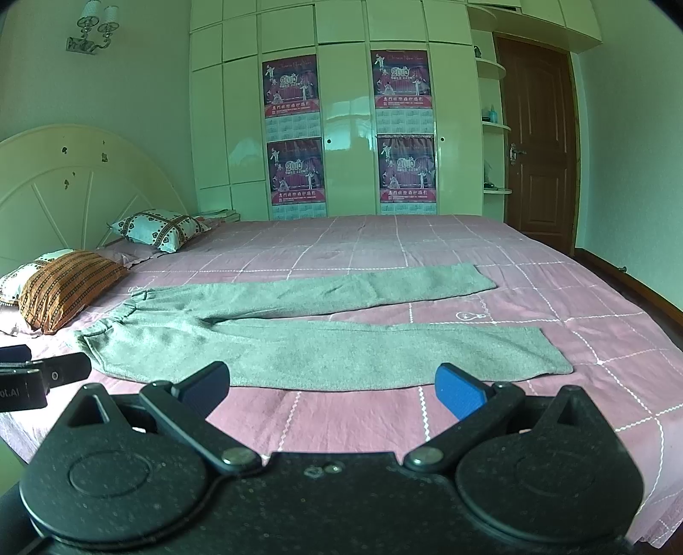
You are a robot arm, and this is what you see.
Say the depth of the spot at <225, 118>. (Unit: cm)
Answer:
Close to 215cm.
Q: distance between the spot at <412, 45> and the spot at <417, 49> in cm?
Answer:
About 4cm.
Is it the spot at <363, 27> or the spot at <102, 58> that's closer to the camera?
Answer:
That would be the spot at <102, 58>.
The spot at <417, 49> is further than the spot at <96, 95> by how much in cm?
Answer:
About 60cm further away.
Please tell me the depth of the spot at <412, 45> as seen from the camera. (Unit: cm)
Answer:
That's 178cm.
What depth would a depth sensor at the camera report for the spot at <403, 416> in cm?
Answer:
The spot at <403, 416> sits about 39cm away.
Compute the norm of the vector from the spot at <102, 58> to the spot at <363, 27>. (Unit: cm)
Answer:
Roughly 174cm in a straight line.
